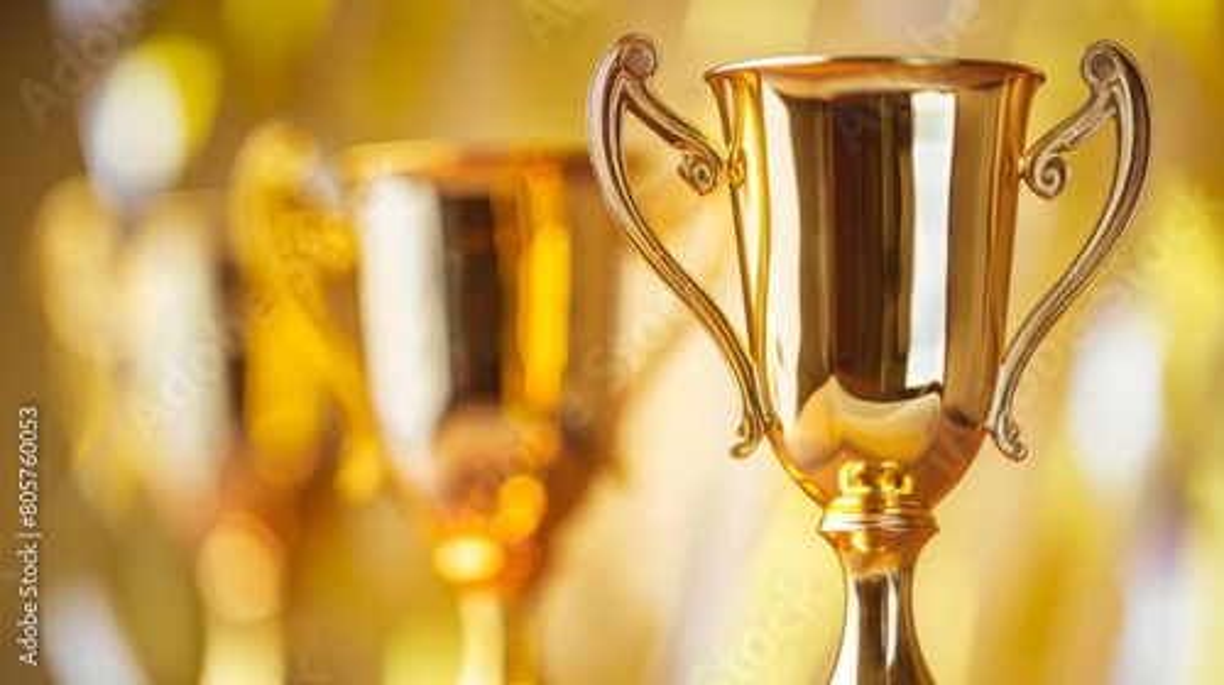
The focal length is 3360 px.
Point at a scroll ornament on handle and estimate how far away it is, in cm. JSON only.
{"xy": [696, 172], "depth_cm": 97.6}
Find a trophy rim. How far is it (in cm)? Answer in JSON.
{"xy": [880, 67], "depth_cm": 95.3}
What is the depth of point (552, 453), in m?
1.07
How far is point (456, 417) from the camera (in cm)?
105.0
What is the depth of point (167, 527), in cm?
113.2
